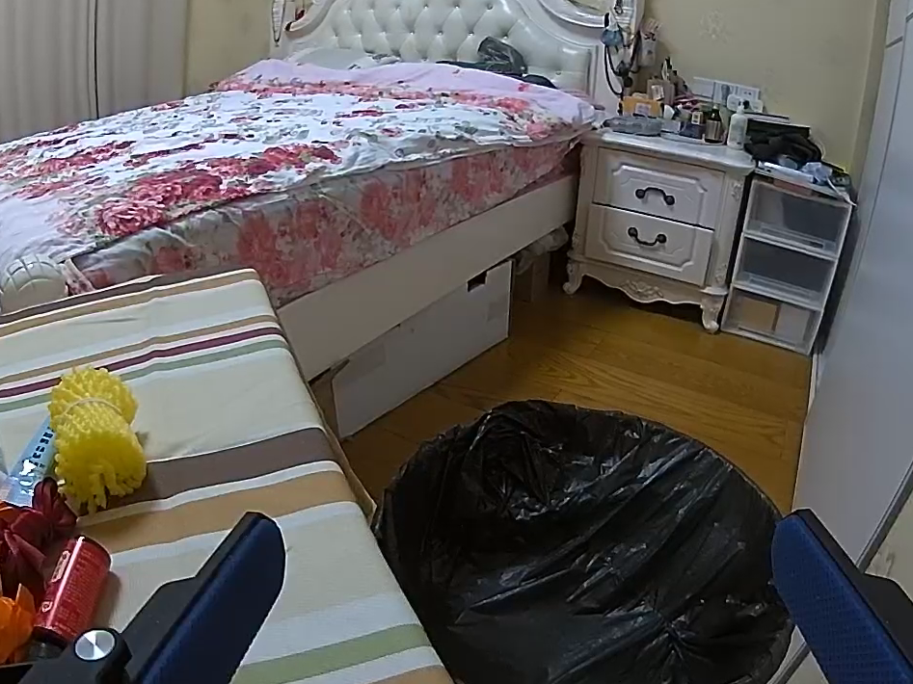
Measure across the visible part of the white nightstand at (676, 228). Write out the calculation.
Actual size ≈ 51.1 cm
Edge pixels: (577, 208), (735, 241)
Apparent size = √((735 − 577)² + (241 − 208)²) = 161 px
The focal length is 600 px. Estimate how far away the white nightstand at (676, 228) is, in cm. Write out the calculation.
Depth = focal length × actual size / apparent size = 600 × 51.1 / 161 = 190.4 cm
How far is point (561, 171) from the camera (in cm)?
175.1
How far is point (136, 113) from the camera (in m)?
1.646
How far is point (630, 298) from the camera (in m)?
2.036
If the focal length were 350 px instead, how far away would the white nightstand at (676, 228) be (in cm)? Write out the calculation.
Depth = focal length × actual size / apparent size = 350 × 51.1 / 161 = 111.1 cm
